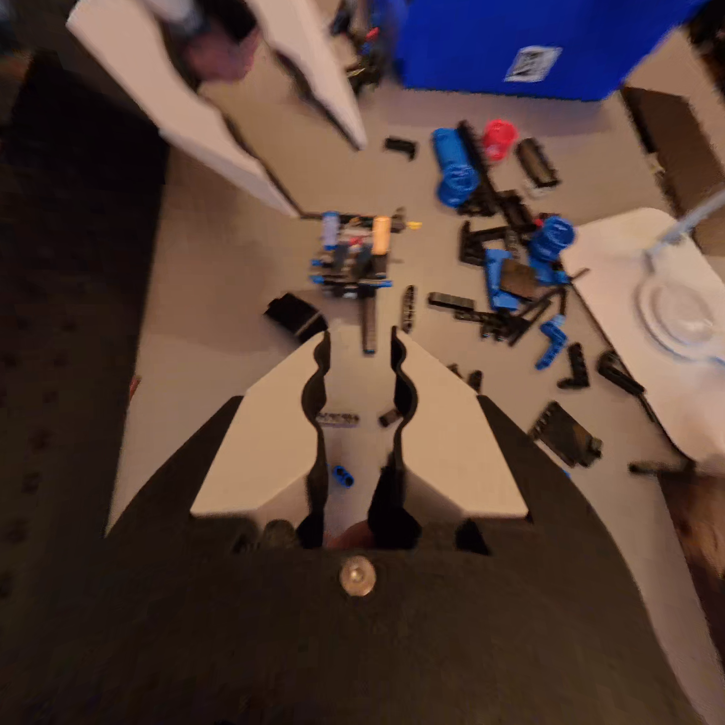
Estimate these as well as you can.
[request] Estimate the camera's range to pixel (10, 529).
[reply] 14 cm
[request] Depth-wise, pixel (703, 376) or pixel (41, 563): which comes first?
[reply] Pixel (41, 563)
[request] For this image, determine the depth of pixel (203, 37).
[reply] 15 cm
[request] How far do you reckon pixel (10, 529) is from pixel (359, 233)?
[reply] 24 cm
